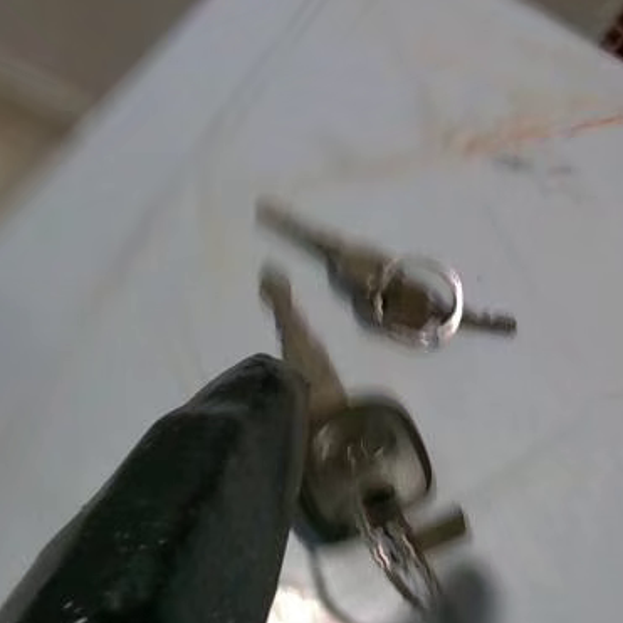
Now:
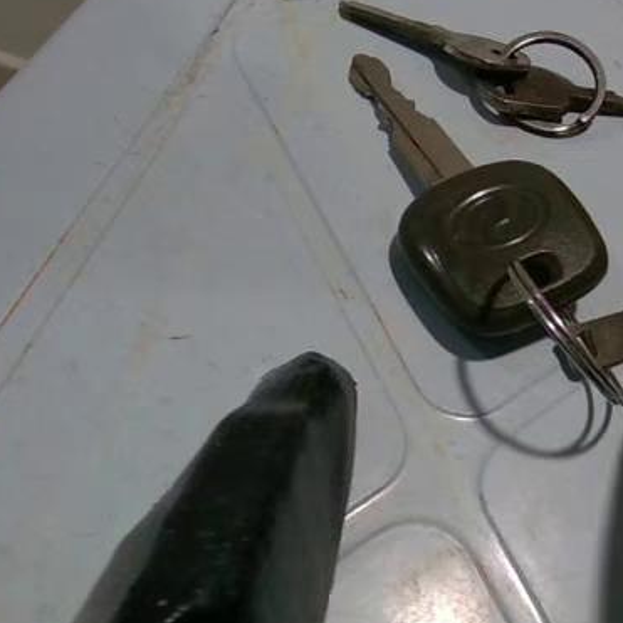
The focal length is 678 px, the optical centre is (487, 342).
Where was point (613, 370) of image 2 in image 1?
[427, 553]
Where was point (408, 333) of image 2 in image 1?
hidden
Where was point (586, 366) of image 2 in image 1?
[402, 564]
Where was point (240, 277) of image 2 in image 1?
hidden
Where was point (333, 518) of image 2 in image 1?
on the gripper
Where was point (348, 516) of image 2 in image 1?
out of view
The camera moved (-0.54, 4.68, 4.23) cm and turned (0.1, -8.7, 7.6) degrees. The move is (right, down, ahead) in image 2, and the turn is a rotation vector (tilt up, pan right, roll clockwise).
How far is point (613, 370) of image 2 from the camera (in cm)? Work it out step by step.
Same point in image 1: (427, 553)
Lens distortion: small
Corrected for the turn = (427, 553) rotated by (-0.1, 8.7, -7.6) degrees = (558, 554)
Shift in y = 554 − 370 = 184 px
Pixels from centre = 554 − 342 = 212 px
Depth = (focal length × move down − pixels from centre × move ahead) ÷ shift = (678 × 4.68 − 212 × 4.23) ÷ 184 = (3173.04 − 896.76) ÷ 184 = 2276.28 ÷ 184 = 12.4 cm
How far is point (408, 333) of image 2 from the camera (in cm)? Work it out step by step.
Same point in image 1: hidden, so can't triangulate
Depth ≈ 11.4 cm
